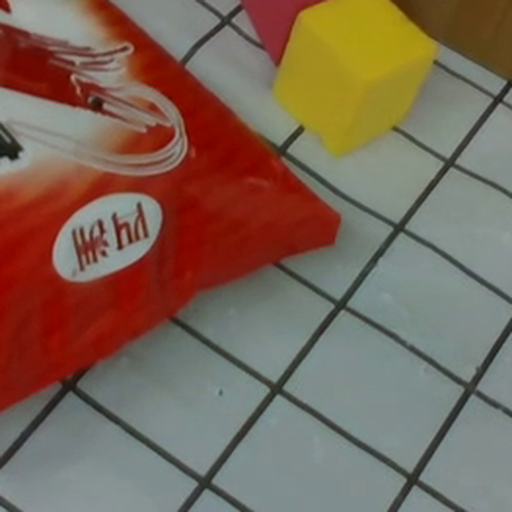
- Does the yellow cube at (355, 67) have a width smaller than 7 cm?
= yep
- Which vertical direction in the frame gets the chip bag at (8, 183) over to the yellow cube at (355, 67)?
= up
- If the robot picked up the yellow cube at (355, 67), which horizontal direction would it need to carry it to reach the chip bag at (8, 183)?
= left
